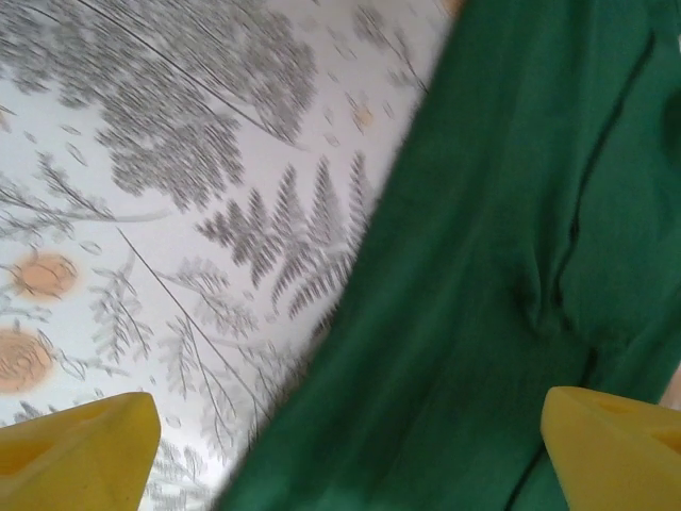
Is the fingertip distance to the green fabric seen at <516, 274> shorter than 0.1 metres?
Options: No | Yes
No
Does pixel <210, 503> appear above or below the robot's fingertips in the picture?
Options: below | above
below
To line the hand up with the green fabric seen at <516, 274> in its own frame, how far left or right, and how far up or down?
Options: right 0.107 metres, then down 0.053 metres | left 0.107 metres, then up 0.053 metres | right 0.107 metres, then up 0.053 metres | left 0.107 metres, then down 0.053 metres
right 0.107 metres, then down 0.053 metres
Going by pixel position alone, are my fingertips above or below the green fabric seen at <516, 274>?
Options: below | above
below
